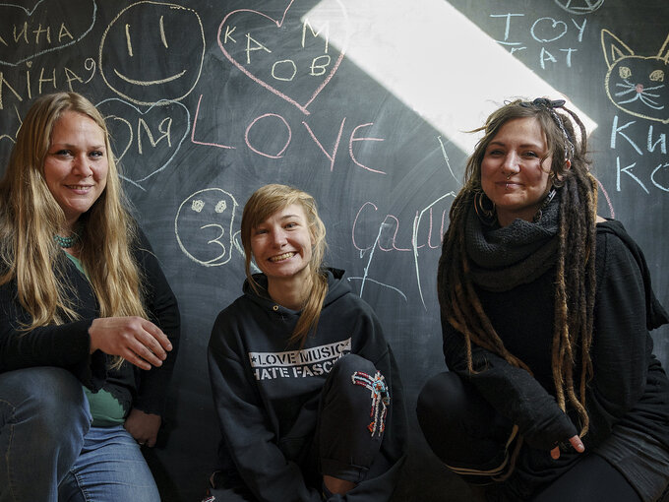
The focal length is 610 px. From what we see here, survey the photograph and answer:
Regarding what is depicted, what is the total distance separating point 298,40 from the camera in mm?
1967

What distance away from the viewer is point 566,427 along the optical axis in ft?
4.51

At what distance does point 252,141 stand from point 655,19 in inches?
52.0

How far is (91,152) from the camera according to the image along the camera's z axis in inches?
62.7

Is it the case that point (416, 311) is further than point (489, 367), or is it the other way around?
point (416, 311)

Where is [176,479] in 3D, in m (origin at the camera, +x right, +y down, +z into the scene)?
(-0.50, 0.73, 1.93)

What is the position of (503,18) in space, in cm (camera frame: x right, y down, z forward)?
(53, -74, 199)

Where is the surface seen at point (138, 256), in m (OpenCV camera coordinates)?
(-0.58, 0.02, 1.76)

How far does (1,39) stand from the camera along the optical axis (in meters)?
1.94

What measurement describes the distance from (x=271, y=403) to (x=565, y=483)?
0.70 metres

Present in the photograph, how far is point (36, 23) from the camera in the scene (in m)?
1.94

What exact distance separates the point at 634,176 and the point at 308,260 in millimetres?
1100

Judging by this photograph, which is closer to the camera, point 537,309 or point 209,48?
point 537,309

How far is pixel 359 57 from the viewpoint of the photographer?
1.98 m

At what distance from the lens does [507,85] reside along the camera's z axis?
1.99 meters

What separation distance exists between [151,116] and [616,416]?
1.56 metres

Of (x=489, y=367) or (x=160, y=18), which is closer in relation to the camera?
(x=489, y=367)

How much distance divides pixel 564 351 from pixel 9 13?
6.39 ft

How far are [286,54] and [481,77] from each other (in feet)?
2.04

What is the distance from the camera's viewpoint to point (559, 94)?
1997 millimetres

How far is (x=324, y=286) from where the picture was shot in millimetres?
1651
